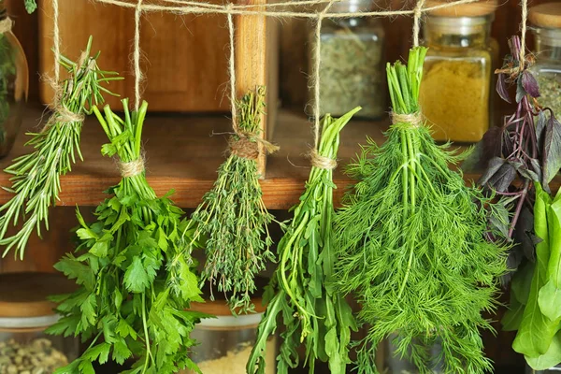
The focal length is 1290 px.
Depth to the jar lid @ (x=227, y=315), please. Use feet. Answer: 4.4 ft
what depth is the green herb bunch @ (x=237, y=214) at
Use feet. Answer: 4.0 ft
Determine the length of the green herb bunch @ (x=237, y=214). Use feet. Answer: 0.7 ft
